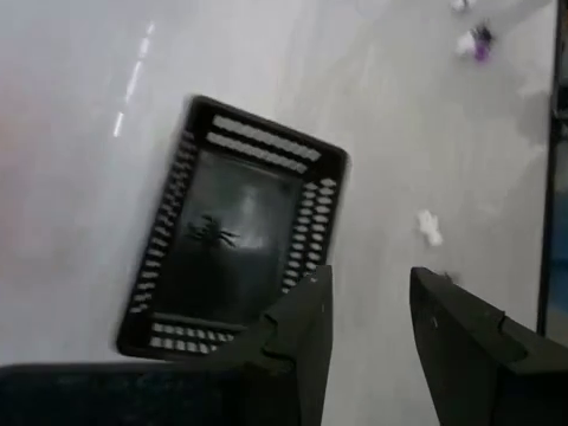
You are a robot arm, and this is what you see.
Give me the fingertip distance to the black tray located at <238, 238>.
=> Around 0.198 metres
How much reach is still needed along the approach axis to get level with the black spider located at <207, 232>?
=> Around 0.162 metres
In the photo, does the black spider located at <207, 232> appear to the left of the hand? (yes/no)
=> Yes
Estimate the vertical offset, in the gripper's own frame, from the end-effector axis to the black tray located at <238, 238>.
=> Down 0.058 metres
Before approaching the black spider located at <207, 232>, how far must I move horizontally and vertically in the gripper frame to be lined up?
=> Left 0.106 metres; down 0.050 metres
